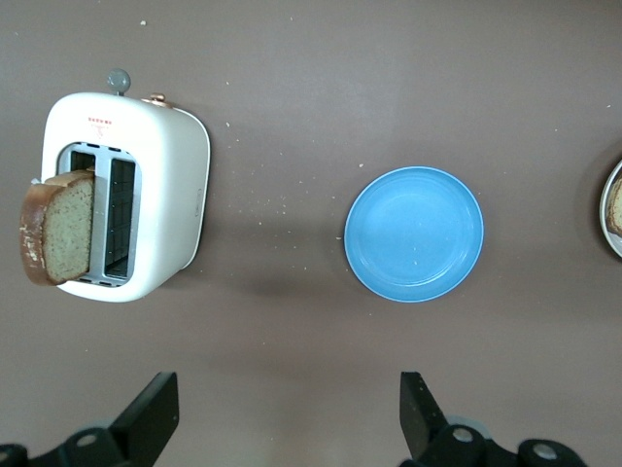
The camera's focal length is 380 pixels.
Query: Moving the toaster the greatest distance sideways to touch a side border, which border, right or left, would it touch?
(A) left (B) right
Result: (B)
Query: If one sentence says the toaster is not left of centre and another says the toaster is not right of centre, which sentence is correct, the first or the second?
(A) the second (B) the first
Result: (A)
